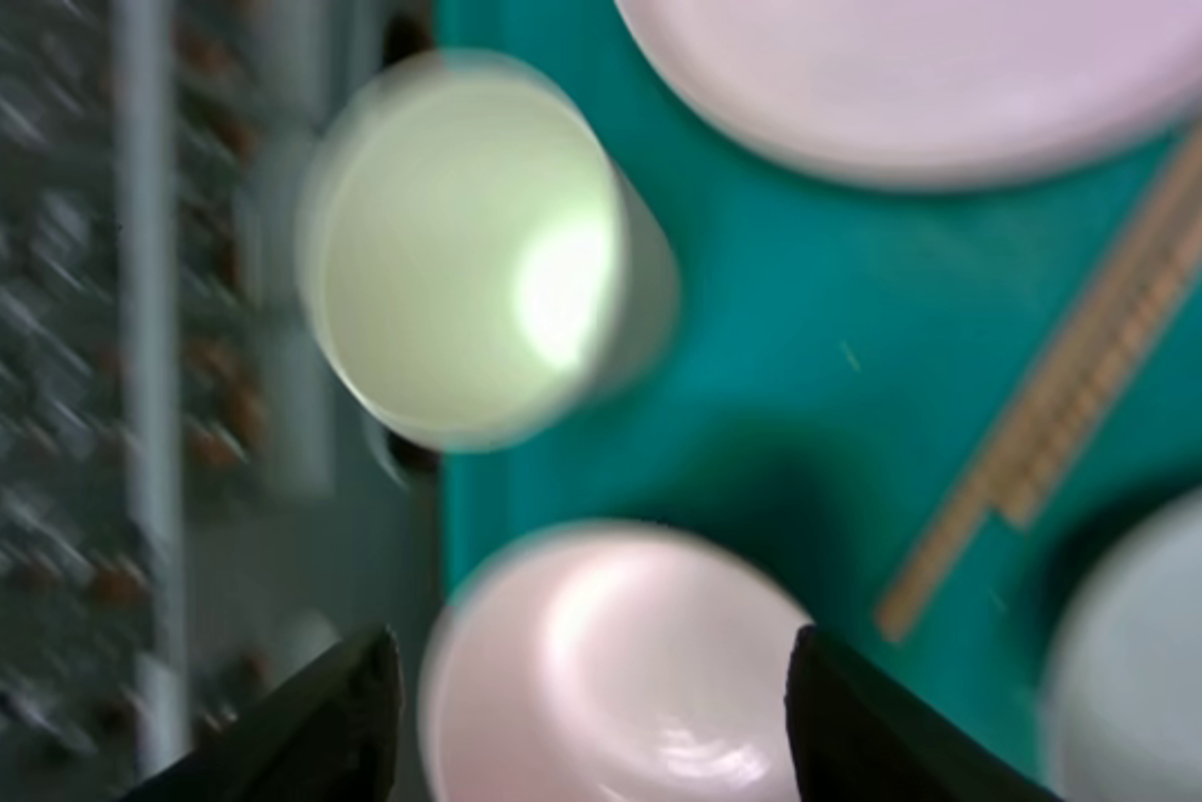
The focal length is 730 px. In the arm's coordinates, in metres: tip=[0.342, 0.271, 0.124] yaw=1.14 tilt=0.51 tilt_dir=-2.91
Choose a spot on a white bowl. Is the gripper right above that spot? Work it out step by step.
White bowl: at (608, 658)
Going straight down, the gripper lands at: (730, 501)
Gap right in the image ≈ -0.037 m
Gap up in the image ≈ -0.052 m
Image right, in the arm's axes = (cos(yaw), sin(yaw)) = (cos(1.14), sin(1.14)) = (0.418, 0.909)
Image up, in the arm's axes = (-sin(yaw), cos(yaw)) = (-0.909, 0.418)
Move = gap right × image right + gap up × image up = -0.037 × (0.418, 0.909) + (-0.052) × (-0.909, 0.418) = (0.032, -0.055) m
Goal = tip + move = (0.342, 0.271) + (0.032, -0.055) = (0.374, 0.216) m
Length of the move = √(0.032² + (-0.055)²) = 0.064 m
Lined up (within 0.02 m)? 0.064 ≥ 0.02, so no
